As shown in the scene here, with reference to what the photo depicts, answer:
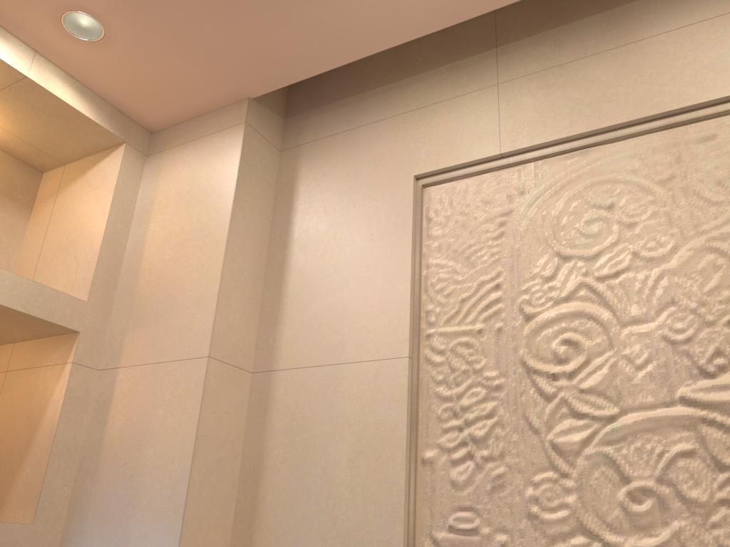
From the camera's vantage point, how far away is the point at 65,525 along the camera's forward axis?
57.0 inches

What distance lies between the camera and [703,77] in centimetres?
123

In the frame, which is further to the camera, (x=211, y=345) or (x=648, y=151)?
(x=211, y=345)

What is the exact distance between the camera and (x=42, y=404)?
153cm

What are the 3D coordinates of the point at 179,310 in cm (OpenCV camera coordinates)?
(-45, 9, 153)

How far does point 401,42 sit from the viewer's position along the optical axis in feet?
4.88

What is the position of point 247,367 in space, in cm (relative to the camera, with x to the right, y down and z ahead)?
(-28, 23, 152)

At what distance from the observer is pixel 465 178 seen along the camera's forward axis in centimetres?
146

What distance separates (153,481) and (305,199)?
77 cm

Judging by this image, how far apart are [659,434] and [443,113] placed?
0.86 meters

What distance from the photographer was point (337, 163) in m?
1.65

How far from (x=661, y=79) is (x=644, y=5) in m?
0.20

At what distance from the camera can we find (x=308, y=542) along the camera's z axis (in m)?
1.29

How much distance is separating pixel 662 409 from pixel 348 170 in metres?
0.92

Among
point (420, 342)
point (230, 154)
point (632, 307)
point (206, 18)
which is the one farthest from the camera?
point (230, 154)

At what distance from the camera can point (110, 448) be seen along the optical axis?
1.47 meters

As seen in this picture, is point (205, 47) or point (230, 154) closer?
point (205, 47)

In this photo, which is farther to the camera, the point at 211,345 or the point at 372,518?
the point at 211,345

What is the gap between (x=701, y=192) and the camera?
3.86 feet

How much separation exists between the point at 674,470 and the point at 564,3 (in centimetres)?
105

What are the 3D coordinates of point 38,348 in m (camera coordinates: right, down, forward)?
(-0.84, 0.19, 1.63)

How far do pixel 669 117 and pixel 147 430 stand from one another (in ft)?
4.24

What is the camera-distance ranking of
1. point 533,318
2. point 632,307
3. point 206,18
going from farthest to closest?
point 206,18 → point 533,318 → point 632,307
